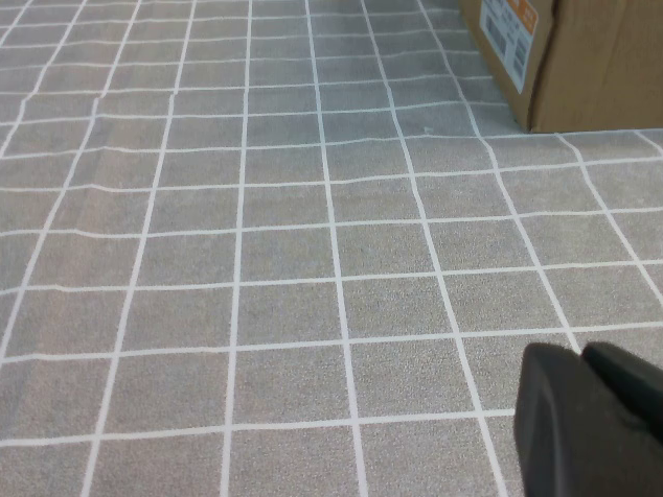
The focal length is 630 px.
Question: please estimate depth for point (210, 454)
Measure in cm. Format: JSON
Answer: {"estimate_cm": 23.8}

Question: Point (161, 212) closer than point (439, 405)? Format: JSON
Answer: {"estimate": false}

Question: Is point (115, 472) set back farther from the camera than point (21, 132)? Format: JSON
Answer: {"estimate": false}

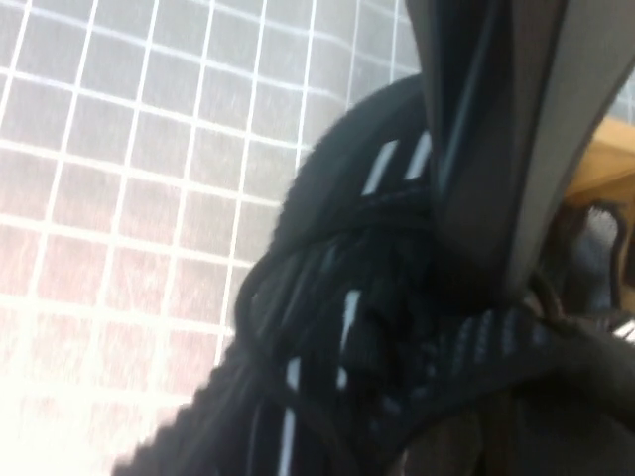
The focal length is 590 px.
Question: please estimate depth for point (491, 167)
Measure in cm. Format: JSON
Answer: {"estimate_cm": 11.5}

